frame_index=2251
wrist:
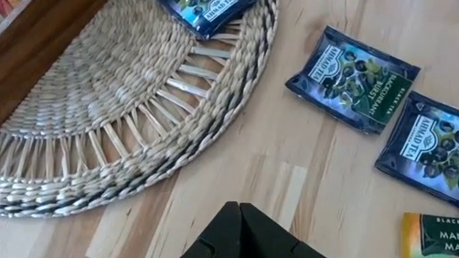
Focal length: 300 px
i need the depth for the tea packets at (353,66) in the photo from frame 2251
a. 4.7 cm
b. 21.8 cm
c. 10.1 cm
b
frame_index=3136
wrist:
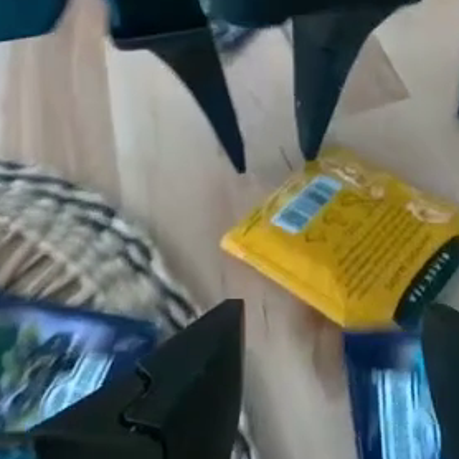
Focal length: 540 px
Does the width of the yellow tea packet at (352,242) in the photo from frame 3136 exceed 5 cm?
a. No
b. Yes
b
